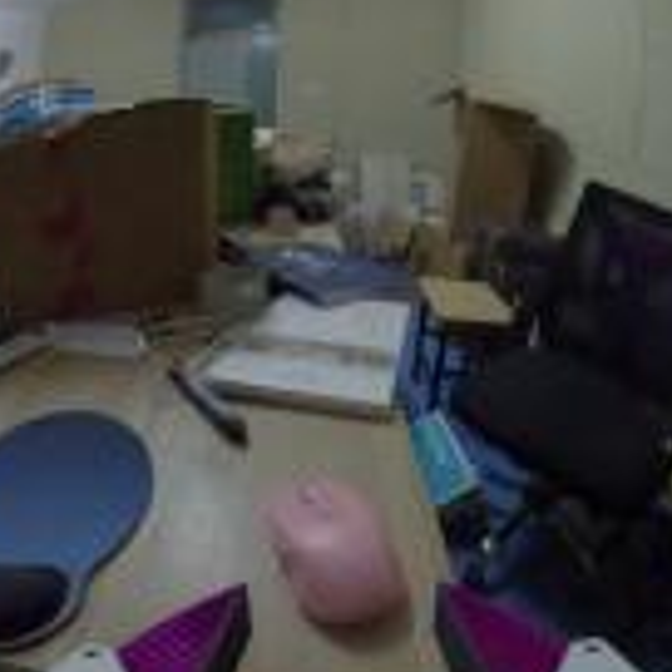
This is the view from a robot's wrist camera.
Estimate the camera's range to pixel x=575, y=135. [feet] No need to be exact. Answer in JSON.
Answer:
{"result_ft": 5}
How far off is pixel x=511, y=175 from whoever took this picture? [feet] No need to be exact. Answer in JSON.
Answer:
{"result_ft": 6}
Measure how far pixel x=397, y=76 and pixel x=575, y=135 are from each other. [feet] No need to be exact. Answer in JSON.
Answer:
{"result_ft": 7}
Pixel x=397, y=76 is further than pixel x=506, y=140 by how much? [feet] No need to be exact. Answer in JSON.
Answer:
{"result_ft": 5}
Out of pixel x=56, y=422 and pixel x=600, y=452, which is closer in? Answer in JSON.
Answer:
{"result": "pixel x=56, y=422"}
